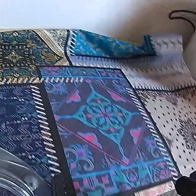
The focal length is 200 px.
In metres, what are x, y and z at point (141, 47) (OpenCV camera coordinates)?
(0.115, -0.129, 0.494)

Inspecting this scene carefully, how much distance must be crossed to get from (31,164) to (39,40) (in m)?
0.278

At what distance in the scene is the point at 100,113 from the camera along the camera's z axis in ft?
1.121

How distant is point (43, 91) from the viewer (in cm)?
34.5

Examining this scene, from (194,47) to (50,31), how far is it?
370 millimetres

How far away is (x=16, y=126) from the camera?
0.901 feet

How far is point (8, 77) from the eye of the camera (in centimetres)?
34.5

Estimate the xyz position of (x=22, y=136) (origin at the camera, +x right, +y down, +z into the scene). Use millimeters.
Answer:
(-106, 54, 266)

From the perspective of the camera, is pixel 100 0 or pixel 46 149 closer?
pixel 46 149

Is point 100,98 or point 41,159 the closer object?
point 41,159

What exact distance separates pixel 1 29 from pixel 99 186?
1.121ft

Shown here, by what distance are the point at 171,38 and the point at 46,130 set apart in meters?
0.346

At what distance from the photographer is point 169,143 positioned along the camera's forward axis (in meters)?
0.346

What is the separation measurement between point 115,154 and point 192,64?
1.164 ft

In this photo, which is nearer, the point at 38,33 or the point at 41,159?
the point at 41,159

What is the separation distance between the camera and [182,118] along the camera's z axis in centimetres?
41.9

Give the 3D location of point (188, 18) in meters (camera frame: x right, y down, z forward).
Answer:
(0.278, -0.236, 0.514)

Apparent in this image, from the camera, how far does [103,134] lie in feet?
1.014

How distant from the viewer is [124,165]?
0.914 ft

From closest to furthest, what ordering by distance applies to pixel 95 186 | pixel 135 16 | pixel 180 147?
1. pixel 95 186
2. pixel 180 147
3. pixel 135 16

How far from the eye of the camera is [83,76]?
399mm

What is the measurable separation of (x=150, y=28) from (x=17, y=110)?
1.295ft

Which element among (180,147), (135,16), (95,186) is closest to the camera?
(95,186)
